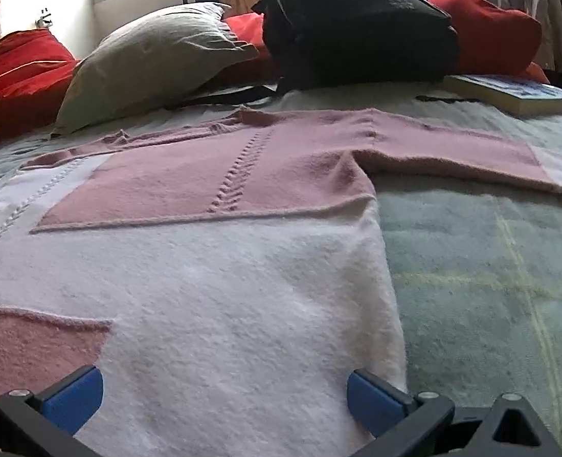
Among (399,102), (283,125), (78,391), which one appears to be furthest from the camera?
(399,102)

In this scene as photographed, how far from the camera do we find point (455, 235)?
22.7 cm

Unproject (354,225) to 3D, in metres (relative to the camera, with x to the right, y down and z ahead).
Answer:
(0.045, -0.002, 0.229)

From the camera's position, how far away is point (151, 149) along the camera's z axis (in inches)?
16.65

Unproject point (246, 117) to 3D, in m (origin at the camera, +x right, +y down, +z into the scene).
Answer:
(-0.041, -0.143, 0.476)

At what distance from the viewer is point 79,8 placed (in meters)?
2.03

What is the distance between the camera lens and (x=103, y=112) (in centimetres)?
68.7

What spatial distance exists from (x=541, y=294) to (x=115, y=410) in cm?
23.0

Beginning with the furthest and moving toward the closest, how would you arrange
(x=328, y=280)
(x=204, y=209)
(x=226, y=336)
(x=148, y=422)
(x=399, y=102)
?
1. (x=399, y=102)
2. (x=204, y=209)
3. (x=328, y=280)
4. (x=226, y=336)
5. (x=148, y=422)

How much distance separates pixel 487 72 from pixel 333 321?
2.767 feet

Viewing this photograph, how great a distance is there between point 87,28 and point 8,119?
5.931ft

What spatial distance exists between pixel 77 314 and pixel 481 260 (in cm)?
23.7

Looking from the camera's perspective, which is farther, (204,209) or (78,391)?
(204,209)

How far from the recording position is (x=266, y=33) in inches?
25.63

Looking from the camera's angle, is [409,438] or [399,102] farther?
[399,102]

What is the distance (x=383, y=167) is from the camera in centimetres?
29.8

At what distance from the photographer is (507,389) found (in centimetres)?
13.5

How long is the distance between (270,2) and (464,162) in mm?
535

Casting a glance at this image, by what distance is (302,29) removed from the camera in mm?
560

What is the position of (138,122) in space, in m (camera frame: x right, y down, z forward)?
(-0.243, -0.194, 0.625)

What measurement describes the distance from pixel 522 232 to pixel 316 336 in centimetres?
17.4

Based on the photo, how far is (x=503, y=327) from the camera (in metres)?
0.16

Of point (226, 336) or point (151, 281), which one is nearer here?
point (226, 336)
